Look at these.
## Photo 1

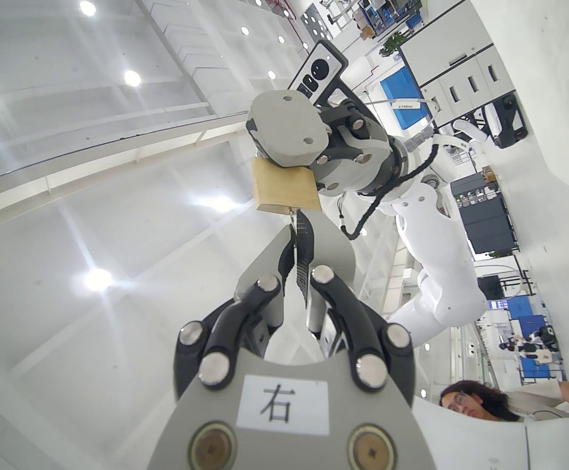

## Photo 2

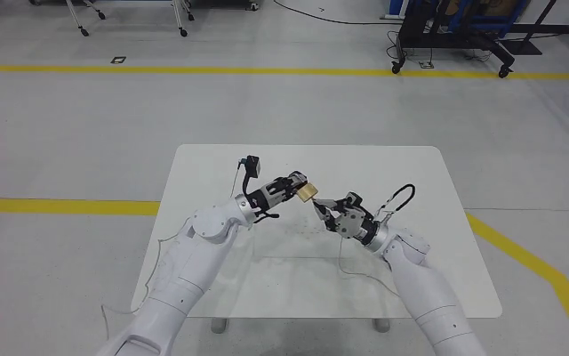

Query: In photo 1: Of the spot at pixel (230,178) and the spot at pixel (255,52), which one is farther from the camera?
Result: The spot at pixel (255,52), I'd say.
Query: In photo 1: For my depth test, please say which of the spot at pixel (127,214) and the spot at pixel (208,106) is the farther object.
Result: I'd go with the spot at pixel (208,106).
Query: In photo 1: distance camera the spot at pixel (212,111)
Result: It's about 12.2ft away.
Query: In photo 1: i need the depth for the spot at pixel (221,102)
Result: It's roughly 12.3ft from the lens.
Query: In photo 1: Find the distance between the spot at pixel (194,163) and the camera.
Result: It's roughly 10.4ft from the lens.
